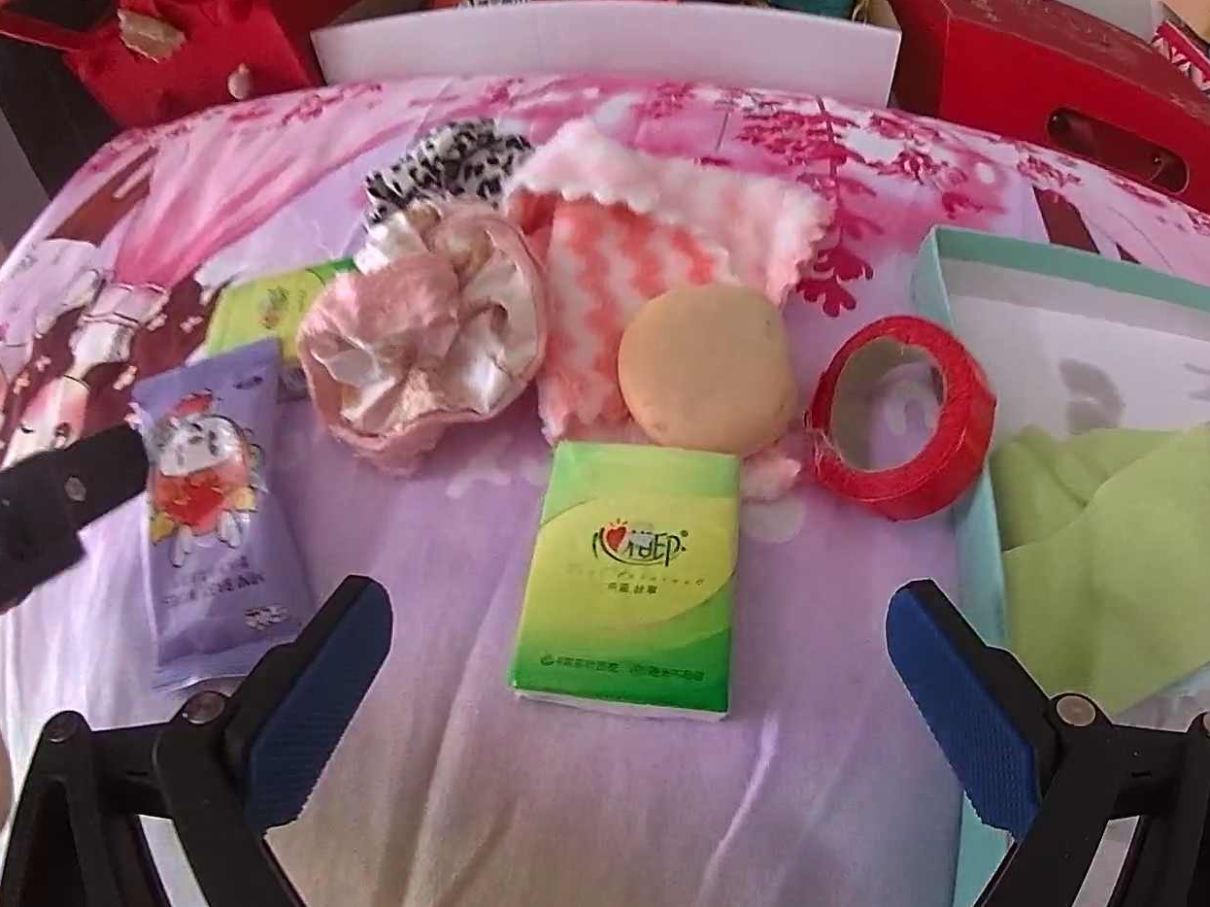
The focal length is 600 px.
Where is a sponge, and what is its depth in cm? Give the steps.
Position in the image: (707, 368)
Opposite edges: (619, 380), (792, 364)
Size in the image = √((792 - 619)² + (380 - 364)²) = 174 px
Real size ≈ 4.5 cm
Depth = focal length · real size / size in the image = 600 · 4.5 / 174 = 15.5 cm
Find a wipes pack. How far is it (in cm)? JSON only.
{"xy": [212, 499], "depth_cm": 14.0}
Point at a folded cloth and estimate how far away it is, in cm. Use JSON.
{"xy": [1110, 557], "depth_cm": 10.8}
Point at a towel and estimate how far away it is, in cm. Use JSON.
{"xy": [673, 227], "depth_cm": 17.7}
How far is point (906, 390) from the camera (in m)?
0.176
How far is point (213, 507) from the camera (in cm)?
13.9
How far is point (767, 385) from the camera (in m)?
0.150
